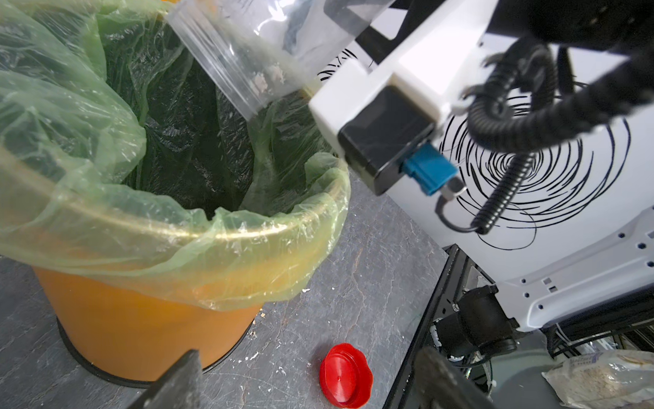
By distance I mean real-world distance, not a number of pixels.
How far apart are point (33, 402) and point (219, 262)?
286 mm

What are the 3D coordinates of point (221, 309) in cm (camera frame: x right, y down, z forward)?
(-5.5, 5.1, 12.9)

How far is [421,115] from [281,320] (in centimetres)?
35.0

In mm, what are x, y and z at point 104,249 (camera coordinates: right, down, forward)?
(-85, 16, 92)

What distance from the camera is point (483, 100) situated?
4.13 inches

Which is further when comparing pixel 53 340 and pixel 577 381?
pixel 577 381

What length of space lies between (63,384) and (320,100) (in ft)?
1.14

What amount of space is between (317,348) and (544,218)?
590 mm

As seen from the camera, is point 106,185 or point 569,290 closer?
point 106,185

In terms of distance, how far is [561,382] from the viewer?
553 millimetres

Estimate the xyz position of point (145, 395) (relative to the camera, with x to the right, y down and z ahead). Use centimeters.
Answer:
(-4.9, 4.9, 6.6)

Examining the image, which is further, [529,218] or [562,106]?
[529,218]

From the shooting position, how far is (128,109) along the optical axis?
0.522 feet

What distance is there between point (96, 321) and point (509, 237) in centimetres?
79.5

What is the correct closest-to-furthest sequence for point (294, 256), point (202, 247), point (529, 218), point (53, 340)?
point (202, 247) < point (294, 256) < point (53, 340) < point (529, 218)

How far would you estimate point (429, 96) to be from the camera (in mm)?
99

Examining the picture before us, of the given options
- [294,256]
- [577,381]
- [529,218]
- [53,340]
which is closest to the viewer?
[294,256]

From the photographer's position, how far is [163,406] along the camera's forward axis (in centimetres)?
6.6

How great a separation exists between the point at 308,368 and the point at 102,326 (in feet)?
0.86

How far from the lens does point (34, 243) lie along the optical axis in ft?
0.29

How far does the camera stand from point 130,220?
9.2 centimetres

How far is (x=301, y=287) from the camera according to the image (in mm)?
157

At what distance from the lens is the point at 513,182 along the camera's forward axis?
0.475 feet
